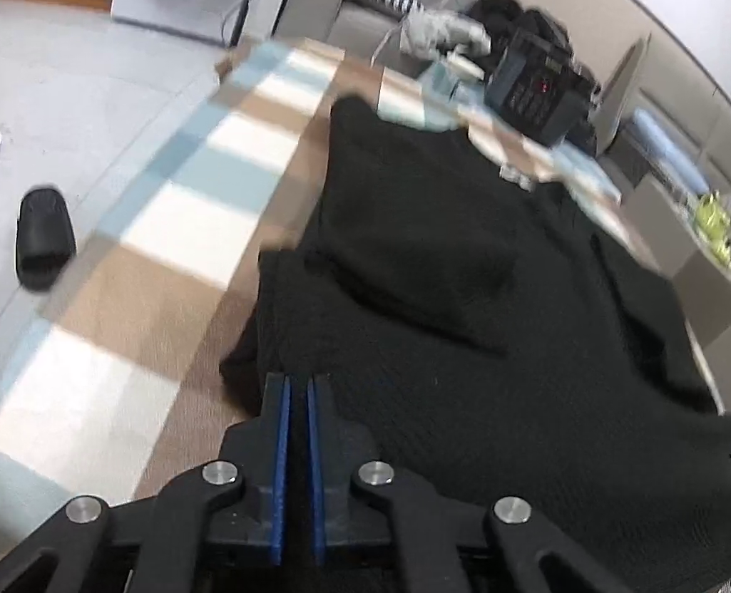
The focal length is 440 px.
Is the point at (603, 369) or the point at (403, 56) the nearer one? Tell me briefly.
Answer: The closer one is the point at (603, 369).
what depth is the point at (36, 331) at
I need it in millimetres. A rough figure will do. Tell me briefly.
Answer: Maybe 188 mm.
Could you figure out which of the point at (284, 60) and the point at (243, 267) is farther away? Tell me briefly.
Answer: I think the point at (284, 60).
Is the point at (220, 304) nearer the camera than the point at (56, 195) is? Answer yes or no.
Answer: Yes.
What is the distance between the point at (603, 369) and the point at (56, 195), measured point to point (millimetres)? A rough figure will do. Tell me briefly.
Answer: Just about 1162 mm.
